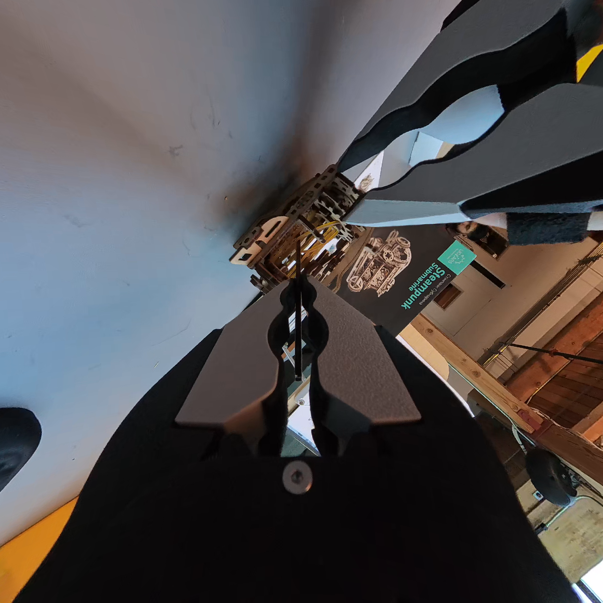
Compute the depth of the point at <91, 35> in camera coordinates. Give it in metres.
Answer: 0.065 metres
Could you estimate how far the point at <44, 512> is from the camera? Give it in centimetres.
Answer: 27.8 centimetres
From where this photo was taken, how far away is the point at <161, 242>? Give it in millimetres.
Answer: 132 millimetres
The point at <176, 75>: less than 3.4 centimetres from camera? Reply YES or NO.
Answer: NO
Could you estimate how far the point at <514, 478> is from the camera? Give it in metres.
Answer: 2.981 metres
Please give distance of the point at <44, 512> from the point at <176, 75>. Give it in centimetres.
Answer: 43.6 centimetres
